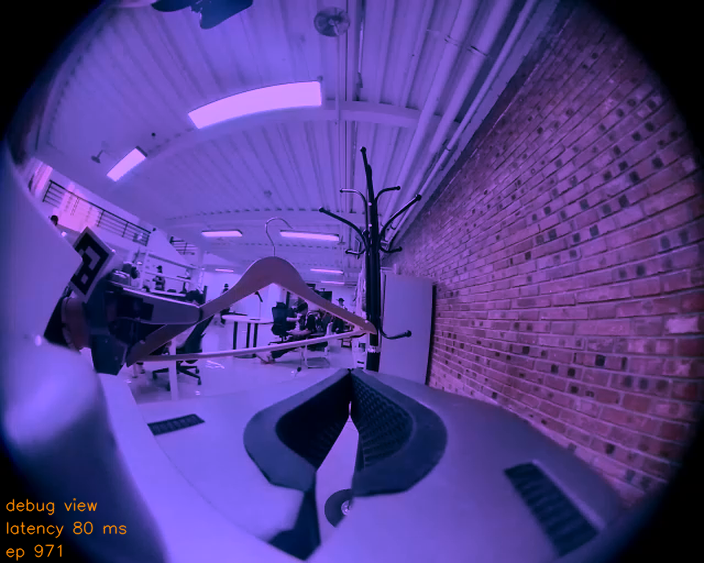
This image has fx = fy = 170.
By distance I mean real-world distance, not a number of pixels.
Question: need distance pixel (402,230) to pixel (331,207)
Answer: 1.40 meters.

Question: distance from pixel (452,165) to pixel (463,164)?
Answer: 0.22 meters.

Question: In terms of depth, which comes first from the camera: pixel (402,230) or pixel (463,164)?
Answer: Pixel (463,164).

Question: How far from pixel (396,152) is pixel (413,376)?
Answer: 2.50 meters.

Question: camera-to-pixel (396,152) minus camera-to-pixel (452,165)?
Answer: 0.34 meters.

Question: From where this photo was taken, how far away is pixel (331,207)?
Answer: 2.98 meters.

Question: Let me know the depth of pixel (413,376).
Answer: 1.41 meters.

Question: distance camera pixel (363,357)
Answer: 2.79 meters.

